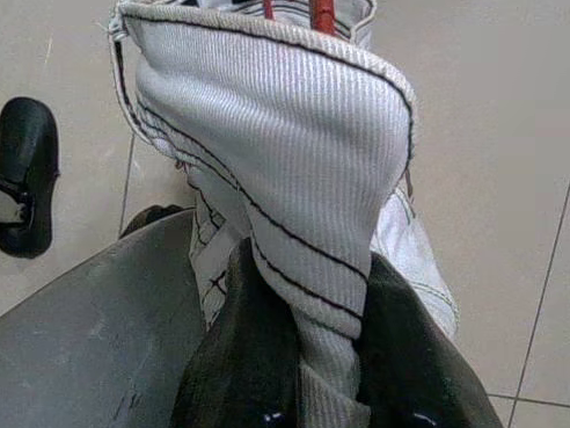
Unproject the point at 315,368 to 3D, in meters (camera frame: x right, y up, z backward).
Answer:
(0.004, -0.021, -0.063)

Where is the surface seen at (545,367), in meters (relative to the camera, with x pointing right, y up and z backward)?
(0.368, -0.217, -0.657)

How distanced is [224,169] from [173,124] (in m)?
0.015

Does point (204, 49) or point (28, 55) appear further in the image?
point (28, 55)

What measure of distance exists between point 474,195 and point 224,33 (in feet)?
2.011

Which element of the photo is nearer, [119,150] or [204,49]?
[204,49]

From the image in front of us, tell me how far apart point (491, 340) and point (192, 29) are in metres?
0.680

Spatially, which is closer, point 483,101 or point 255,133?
point 255,133

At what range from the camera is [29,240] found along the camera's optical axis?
22.11 inches

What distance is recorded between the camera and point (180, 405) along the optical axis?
0.057m

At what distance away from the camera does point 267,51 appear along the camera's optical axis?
0.061m

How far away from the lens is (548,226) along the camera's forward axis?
0.634m

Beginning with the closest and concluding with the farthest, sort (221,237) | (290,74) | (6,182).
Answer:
(290,74), (221,237), (6,182)

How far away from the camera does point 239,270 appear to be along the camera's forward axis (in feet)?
0.232

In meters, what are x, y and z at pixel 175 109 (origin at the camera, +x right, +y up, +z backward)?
(-0.018, 0.017, -0.075)

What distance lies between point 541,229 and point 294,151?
2.200 feet

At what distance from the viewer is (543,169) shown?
62.4cm

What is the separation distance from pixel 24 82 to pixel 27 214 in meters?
0.156

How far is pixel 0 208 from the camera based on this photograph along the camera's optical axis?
48.0 cm

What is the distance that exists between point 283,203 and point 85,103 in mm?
561

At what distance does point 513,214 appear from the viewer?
2.061ft

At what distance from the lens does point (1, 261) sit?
0.583 meters

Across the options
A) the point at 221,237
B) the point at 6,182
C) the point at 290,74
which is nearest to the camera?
the point at 290,74
